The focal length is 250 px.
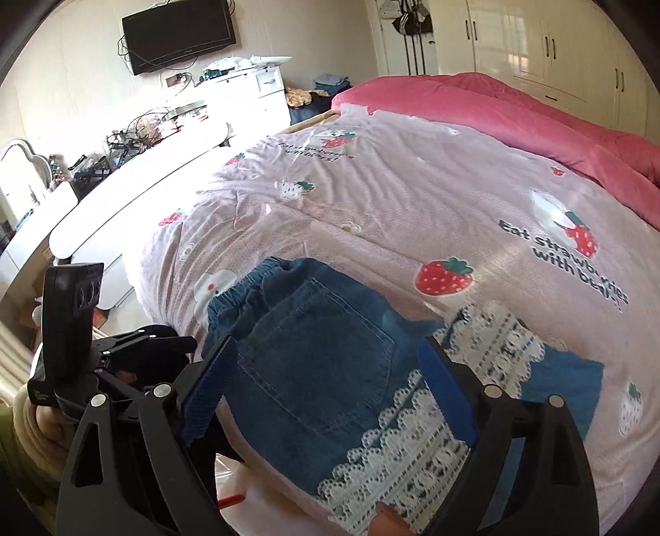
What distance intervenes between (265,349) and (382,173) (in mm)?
376

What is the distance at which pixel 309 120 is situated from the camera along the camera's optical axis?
82.6 cm

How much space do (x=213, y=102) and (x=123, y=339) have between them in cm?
153.9

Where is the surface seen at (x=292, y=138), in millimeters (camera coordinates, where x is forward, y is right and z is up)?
(688, -106, 405)

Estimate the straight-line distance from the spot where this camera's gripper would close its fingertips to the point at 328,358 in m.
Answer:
0.07

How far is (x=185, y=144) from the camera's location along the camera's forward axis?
111.9cm

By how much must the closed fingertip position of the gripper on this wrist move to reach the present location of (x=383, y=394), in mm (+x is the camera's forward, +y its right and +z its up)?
(40, 40, -55)

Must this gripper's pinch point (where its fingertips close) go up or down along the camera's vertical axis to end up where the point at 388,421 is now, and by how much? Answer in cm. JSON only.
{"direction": "down", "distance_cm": 6.9}

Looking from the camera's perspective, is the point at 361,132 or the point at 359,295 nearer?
the point at 359,295

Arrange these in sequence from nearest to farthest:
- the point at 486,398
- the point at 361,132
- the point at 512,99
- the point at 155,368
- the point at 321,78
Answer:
the point at 486,398 < the point at 155,368 < the point at 361,132 < the point at 512,99 < the point at 321,78

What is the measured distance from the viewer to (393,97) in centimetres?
68.5

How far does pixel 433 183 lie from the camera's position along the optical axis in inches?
15.24

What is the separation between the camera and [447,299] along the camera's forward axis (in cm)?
24.0

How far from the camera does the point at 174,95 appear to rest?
1078 millimetres

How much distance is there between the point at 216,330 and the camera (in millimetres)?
202

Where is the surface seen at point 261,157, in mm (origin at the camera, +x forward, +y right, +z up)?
(589, -170, 294)

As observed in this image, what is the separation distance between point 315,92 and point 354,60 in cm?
139.2

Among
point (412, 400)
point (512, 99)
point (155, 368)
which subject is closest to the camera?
point (412, 400)

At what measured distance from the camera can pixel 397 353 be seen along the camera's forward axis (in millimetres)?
184

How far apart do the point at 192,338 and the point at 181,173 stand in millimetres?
1254

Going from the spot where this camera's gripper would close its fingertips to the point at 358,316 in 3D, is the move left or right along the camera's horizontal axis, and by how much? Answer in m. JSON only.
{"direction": "right", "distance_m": 0.025}

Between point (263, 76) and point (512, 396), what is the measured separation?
6.058 ft

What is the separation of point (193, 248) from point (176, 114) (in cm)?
133.3

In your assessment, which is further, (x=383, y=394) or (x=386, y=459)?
(x=383, y=394)

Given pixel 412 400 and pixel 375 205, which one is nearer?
pixel 412 400

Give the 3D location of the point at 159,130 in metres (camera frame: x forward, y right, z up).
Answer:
(1.091, -1.012, 0.846)

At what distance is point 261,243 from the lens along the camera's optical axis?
1.132 ft
